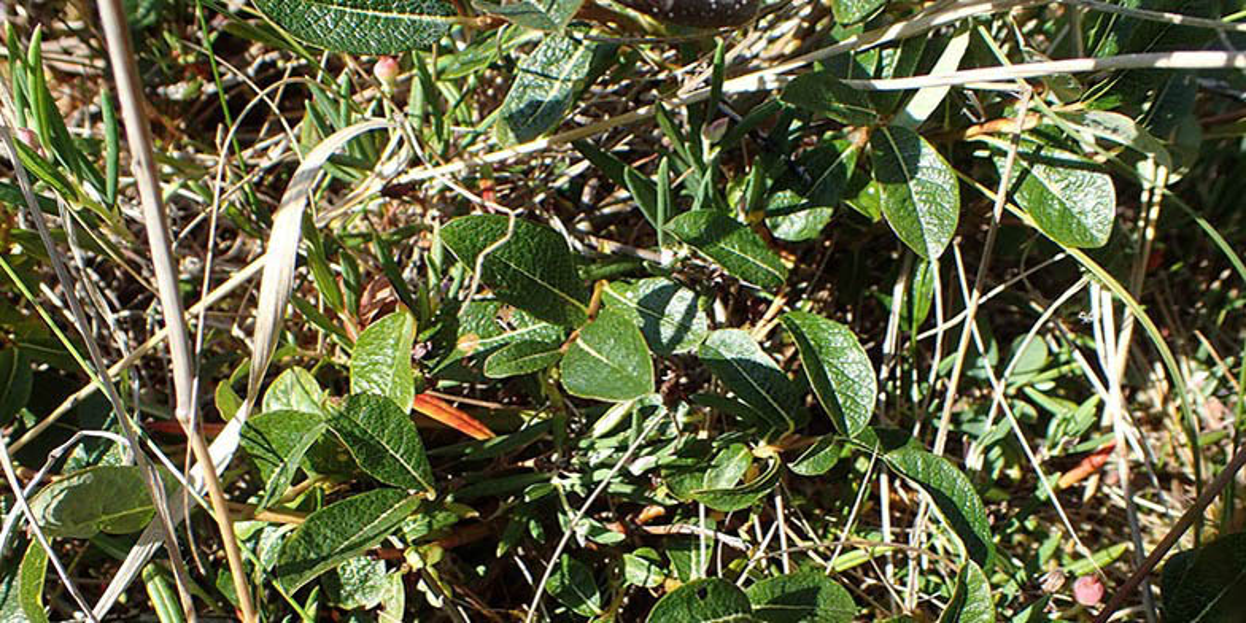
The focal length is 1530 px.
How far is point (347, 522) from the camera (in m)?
0.279
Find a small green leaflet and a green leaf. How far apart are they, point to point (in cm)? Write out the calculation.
Small green leaflet: pixel (522, 266), depth ≈ 28.9 cm
Green leaf: pixel (340, 534), depth ≈ 27.7 cm
Offset across the image ≈ 5.8 cm
Depth offset = 28.9 - 27.7 = 1.2 cm
Distance = √(offset across the image² + depth offset²) = √(5.8² + 1.2²) = 5.9 cm
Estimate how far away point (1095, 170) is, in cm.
29.7
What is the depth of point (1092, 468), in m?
0.346
